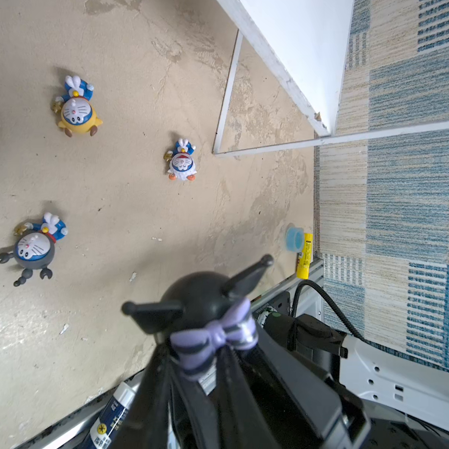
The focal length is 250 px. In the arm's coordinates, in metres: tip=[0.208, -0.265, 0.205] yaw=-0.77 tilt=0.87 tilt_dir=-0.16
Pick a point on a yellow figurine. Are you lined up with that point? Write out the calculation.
Yellow figurine: pixel (81, 121)
Going straight down, the gripper lands at: (46, 272)
Gap right in the image ≈ 0.020 m
Gap up in the image ≈ 0.125 m
Image right, in the arm's axes = (cos(yaw), sin(yaw)) = (cos(-0.77), sin(-0.77)) = (0.718, -0.696)
Image up, in the arm's axes = (-sin(yaw), cos(yaw)) = (0.696, 0.718)
Move = gap right × image right + gap up × image up = 0.020 × (0.718, -0.696) + 0.125 × (0.696, 0.718) = (0.101, 0.076) m
Target = tip + move = (0.208, -0.265) + (0.101, 0.076) = (0.309, -0.189) m
Length of the move = √(0.101² + 0.076²) = 0.126 m
Lined up (within 0.02 m)? 0.126 ≥ 0.02, so no
